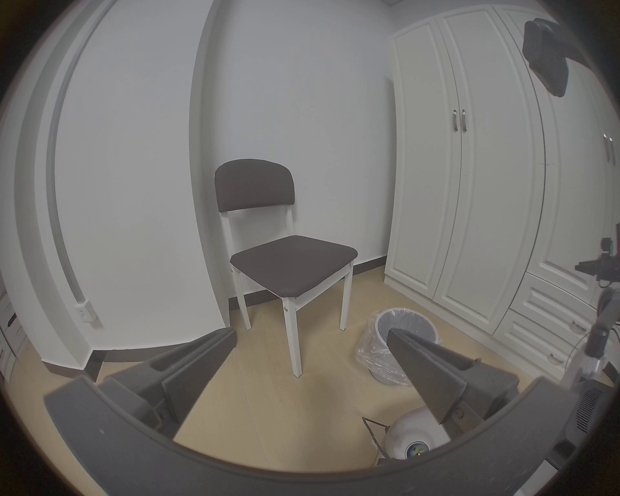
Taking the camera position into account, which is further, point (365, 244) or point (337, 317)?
point (365, 244)

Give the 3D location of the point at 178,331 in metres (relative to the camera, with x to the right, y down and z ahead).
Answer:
(-0.561, 0.350, 0.551)

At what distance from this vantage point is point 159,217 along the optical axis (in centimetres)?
41.8

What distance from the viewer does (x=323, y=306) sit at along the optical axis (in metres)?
0.99

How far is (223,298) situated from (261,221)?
1.456 ft

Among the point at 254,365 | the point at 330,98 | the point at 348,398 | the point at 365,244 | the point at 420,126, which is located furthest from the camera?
the point at 365,244

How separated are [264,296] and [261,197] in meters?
0.63

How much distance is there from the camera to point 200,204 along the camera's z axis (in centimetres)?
56.7

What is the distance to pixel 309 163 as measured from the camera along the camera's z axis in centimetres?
86.9

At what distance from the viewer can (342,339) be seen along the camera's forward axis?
0.74 metres

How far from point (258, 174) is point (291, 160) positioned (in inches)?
10.39

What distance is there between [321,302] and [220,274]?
624 millimetres

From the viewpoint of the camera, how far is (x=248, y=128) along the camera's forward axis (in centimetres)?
66.8

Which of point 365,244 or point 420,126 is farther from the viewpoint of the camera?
point 365,244

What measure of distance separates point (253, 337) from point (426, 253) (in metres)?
1.04

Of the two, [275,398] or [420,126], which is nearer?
[275,398]

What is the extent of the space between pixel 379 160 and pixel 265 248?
1027 millimetres

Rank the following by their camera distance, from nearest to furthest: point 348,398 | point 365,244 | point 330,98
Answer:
point 348,398 < point 330,98 < point 365,244

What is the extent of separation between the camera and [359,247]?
126.6cm

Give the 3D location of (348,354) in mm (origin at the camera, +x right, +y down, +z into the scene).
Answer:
(170, 466, 660)

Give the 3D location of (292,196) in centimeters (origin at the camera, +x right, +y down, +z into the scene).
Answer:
(-9.0, -26.2, 80.6)

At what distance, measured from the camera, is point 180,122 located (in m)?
0.35

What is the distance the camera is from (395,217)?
3.289 ft
